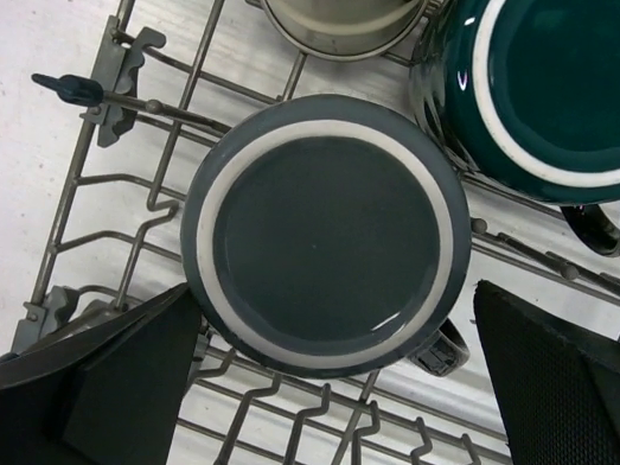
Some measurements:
From the camera, how far is the spot at pixel x=406, y=125? Answer in a sentence. Looking through the camera, the spot at pixel x=406, y=125 is about 12.5 cm away.
From the spot at pixel x=76, y=249, how far is the spot at pixel x=88, y=292? Answer in a sentence. The spot at pixel x=76, y=249 and the spot at pixel x=88, y=292 sit about 2.6 cm from each other.
how much behind the spot at pixel x=166, y=409 is the spot at pixel x=390, y=93
Answer in a sentence. Relative to the spot at pixel x=166, y=409, the spot at pixel x=390, y=93 is further back by 12.2 cm.
